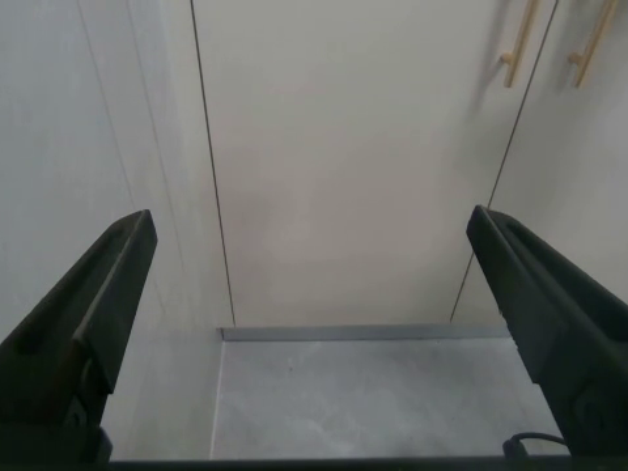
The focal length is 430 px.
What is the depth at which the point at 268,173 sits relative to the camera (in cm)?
55.9

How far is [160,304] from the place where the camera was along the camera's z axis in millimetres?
415

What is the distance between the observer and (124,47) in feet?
1.04

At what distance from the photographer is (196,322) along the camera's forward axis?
586mm

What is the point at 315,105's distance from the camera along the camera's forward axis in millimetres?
512

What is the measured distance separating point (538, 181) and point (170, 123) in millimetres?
497

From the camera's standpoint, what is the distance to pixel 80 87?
0.25 meters

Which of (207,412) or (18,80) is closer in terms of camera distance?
(18,80)

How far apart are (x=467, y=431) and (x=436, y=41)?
2.034 ft

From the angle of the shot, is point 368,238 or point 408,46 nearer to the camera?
point 408,46

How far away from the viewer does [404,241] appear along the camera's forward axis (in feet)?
2.16

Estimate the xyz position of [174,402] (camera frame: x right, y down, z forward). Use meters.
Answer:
(-0.160, 0.191, 0.474)

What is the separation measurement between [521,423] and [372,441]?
26.2 centimetres

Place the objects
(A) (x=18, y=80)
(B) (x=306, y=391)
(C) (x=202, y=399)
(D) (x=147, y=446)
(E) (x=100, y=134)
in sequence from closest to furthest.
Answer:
(A) (x=18, y=80)
(E) (x=100, y=134)
(D) (x=147, y=446)
(C) (x=202, y=399)
(B) (x=306, y=391)

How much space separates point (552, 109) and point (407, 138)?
0.18m

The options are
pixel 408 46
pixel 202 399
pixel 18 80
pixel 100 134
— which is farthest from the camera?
pixel 202 399

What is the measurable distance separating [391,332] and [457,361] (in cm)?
13.1

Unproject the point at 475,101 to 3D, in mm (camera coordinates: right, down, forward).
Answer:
(195, -163, 535)

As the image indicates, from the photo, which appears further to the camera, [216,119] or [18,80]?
[216,119]

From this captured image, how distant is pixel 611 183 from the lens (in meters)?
0.63

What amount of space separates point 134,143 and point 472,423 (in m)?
0.71

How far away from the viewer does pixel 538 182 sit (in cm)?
61.8

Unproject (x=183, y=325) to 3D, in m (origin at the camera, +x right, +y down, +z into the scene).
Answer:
(-0.160, 0.110, 0.511)
